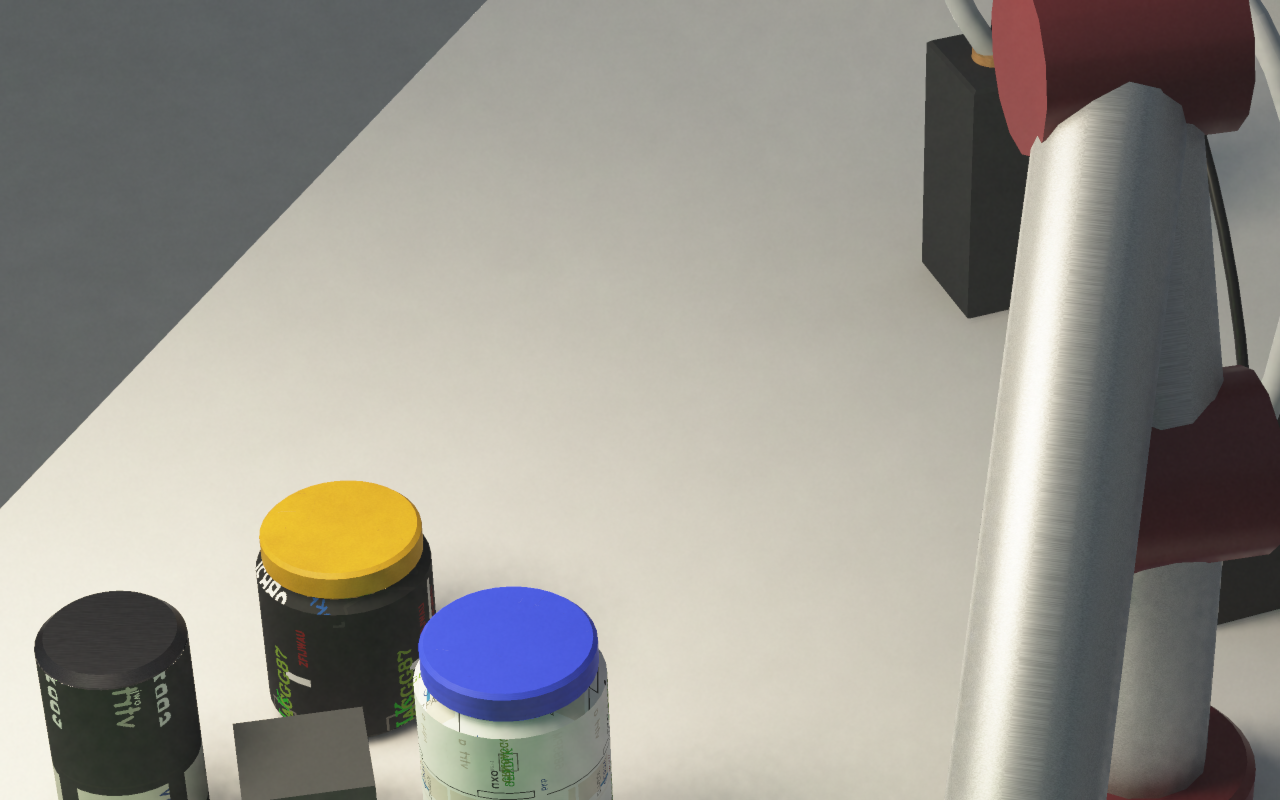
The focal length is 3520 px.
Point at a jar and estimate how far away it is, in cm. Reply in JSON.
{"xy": [344, 601], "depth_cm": 159.2}
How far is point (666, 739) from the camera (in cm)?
163.4
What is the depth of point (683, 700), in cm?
165.7
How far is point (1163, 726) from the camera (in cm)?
151.5
